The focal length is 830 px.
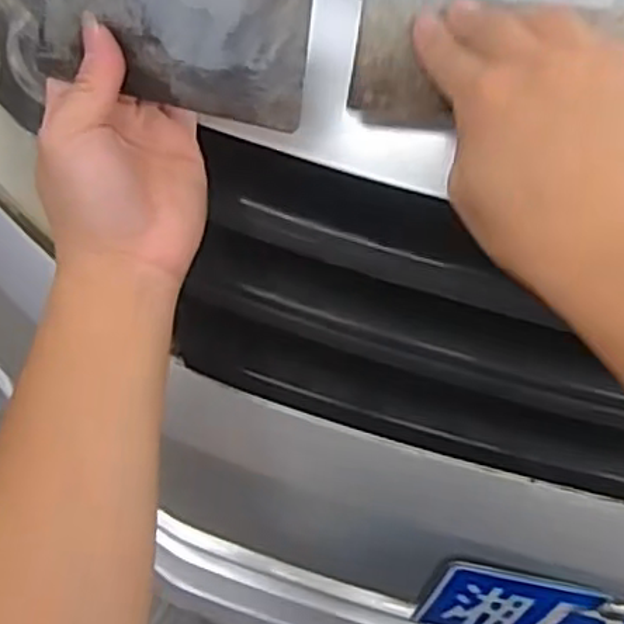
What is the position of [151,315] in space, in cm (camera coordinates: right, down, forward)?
(-6.9, 0.1, 35.4)

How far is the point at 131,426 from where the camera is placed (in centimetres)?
33.1

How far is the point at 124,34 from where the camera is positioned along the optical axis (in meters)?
0.348

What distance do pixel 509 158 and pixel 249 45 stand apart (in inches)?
4.37

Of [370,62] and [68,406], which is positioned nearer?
[68,406]

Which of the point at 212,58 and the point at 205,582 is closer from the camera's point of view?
the point at 212,58

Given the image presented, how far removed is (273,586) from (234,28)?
54.3 cm

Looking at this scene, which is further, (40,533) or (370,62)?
(370,62)

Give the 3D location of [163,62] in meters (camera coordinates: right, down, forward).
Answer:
(-0.063, -0.106, 0.347)

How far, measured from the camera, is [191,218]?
0.374 meters

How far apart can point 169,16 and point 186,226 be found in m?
0.090

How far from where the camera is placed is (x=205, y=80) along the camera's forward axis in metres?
0.342

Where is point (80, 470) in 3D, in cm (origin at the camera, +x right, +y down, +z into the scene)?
(-8.6, 5.8, 30.4)

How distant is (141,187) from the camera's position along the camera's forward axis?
357 millimetres

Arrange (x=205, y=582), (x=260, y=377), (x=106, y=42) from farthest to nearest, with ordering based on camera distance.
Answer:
(x=205, y=582) → (x=260, y=377) → (x=106, y=42)

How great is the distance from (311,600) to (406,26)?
0.536m

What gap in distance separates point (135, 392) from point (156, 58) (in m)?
0.141

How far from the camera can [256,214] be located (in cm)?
43.9

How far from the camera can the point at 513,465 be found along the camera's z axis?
46.0cm

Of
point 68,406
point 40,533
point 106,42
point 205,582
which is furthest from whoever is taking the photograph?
point 205,582

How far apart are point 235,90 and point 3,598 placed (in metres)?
0.209

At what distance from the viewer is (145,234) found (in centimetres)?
35.1

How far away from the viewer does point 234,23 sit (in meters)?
0.326
